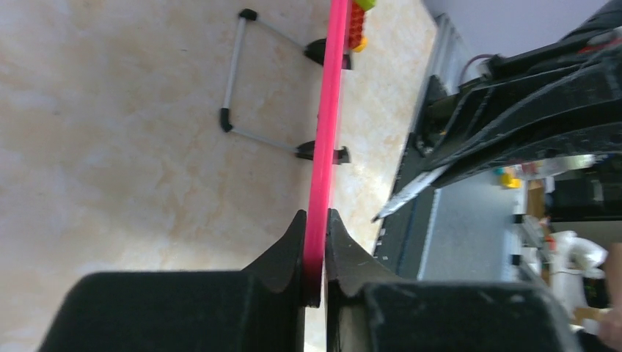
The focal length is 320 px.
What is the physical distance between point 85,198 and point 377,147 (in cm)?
39.6

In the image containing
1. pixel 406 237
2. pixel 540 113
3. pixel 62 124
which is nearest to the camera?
pixel 540 113

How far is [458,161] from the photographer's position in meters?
0.235

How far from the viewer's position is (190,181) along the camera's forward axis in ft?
1.015

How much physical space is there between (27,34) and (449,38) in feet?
2.581

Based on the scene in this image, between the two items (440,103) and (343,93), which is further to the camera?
(440,103)

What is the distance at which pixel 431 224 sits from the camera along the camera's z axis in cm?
58.7

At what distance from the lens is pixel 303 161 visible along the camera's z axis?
1.341 ft

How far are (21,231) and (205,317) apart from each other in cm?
28.0

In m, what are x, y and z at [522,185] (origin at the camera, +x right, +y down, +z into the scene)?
(0.628, 0.030, 0.956)

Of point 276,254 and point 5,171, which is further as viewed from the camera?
point 5,171

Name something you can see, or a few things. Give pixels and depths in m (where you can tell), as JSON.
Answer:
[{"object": "coloured toy block", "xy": [357, 22], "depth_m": 0.478}, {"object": "wire stand", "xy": [231, 81]}]

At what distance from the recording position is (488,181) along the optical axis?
794 millimetres

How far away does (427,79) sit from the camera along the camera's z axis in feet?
2.181

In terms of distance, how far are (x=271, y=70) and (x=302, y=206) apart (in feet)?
0.574

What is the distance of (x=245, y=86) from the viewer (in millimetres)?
366

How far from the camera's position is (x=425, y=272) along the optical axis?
21.66 inches

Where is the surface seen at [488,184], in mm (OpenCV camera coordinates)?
(436, 21, 796)
